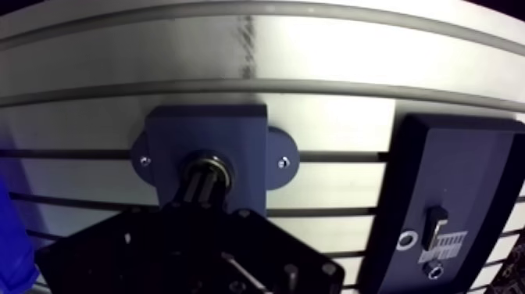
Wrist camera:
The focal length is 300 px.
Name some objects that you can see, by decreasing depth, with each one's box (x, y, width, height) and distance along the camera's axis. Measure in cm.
- metal washer: [396, 231, 23, 20]; 23.2 cm
- blue plastic object: [0, 181, 39, 113]; 22.9 cm
- blue plastic object: [145, 105, 124, 110]; 17.6 cm

